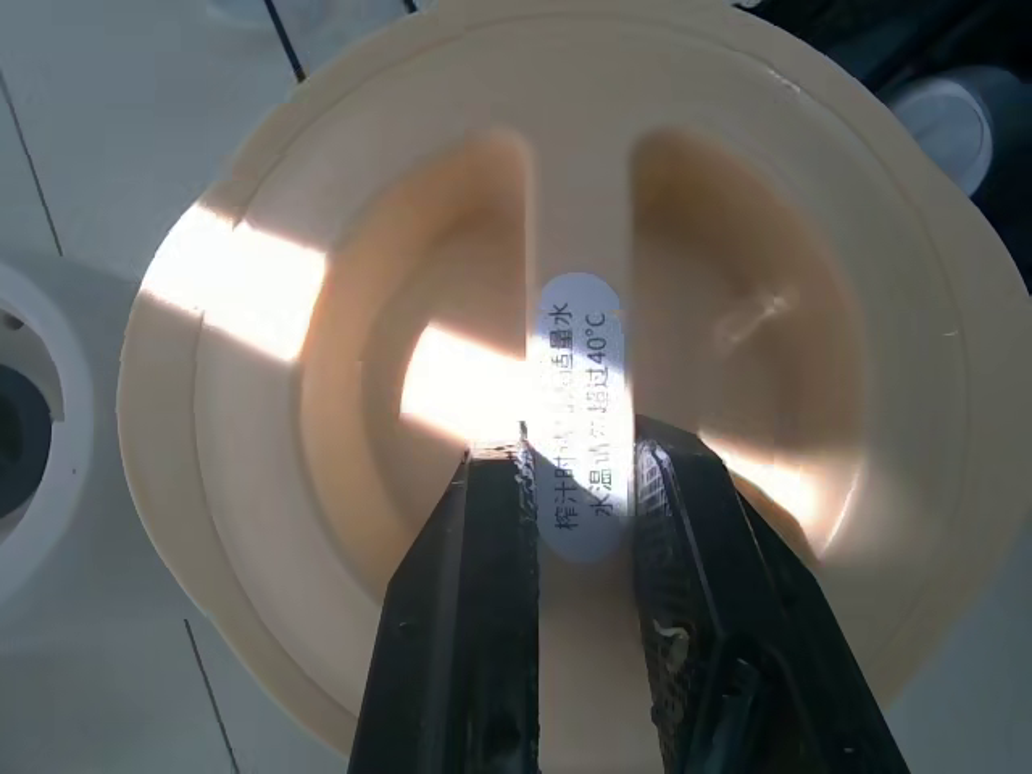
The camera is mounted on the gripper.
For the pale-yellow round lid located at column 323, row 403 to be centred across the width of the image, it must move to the right.
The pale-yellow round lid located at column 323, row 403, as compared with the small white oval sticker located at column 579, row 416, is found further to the left in the image.
